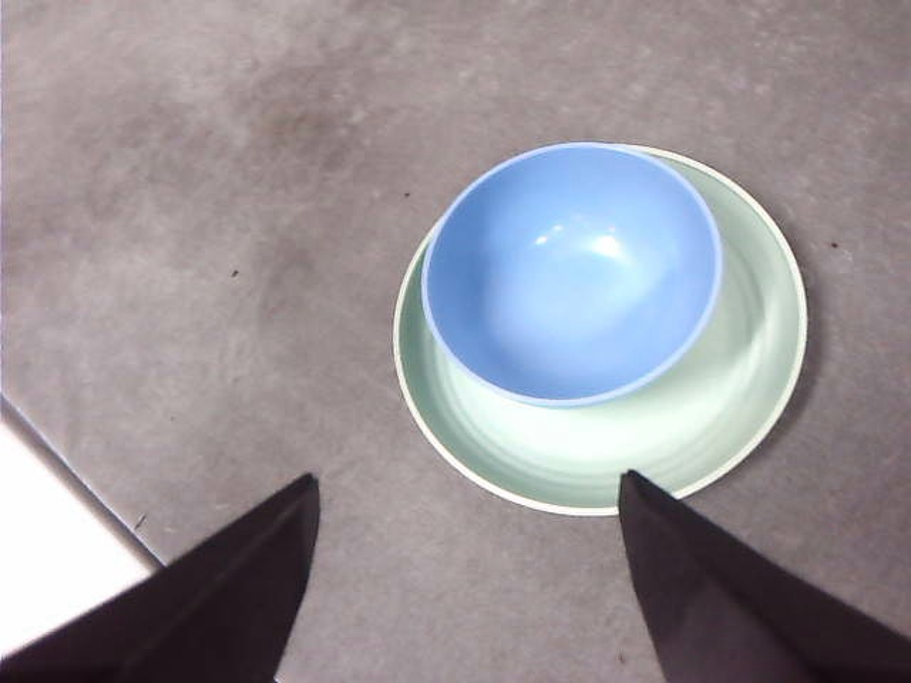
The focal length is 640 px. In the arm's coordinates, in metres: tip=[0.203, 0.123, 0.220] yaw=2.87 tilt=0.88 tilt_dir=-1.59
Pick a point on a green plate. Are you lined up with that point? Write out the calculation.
Green plate: pixel (693, 423)
Spot straight below the gripper: (589, 595)
Gap right in the image ≈ 0.056 m
Gap up in the image ≈ 0.075 m
Image right, in the arm's axes = (cos(yaw), sin(yaw)) = (cos(2.87), sin(2.87)) = (-0.963, 0.268)
Image up, in the arm's axes = (-sin(yaw), cos(yaw)) = (-0.268, -0.963)
Move = gap right * image right + gap up * image up = 0.056 * (-0.963, 0.268) + 0.075 * (-0.268, -0.963) = (-0.074, -0.057) m
Target = tip + move = (0.203, 0.123) + (-0.074, -0.057) = (0.129, 0.066) m
Length of the move = sqrt((-0.074)^2 + (-0.057)^2) = 0.093 m
Lined up (within 0.02 m)? 0.093 >= 0.02, so no
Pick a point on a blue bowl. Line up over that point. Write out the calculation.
Blue bowl: pixel (571, 278)
Spot straight below the gripper: (589, 595)
Gap right in the image ≈ 0.003 m
Gap up in the image ≈ 0.163 m
Image right, in the arm's axes = (cos(yaw), sin(yaw)) = (cos(2.87), sin(2.87)) = (-0.963, 0.268)
Image up, in the arm's axes = (-sin(yaw), cos(yaw)) = (-0.268, -0.963)
Move = gap right * image right + gap up * image up = 0.003 * (-0.963, 0.268) + 0.163 * (-0.268, -0.963) = (-0.047, -0.156) m
Target = tip + move = (0.203, 0.123) + (-0.047, -0.156) = (0.156, -0.033) m
Length of the move = sqrt((-0.047)^2 + (-0.156)^2) = 0.163 m
Already lined up (within 0.02 m)? 0.163 >= 0.02, so no
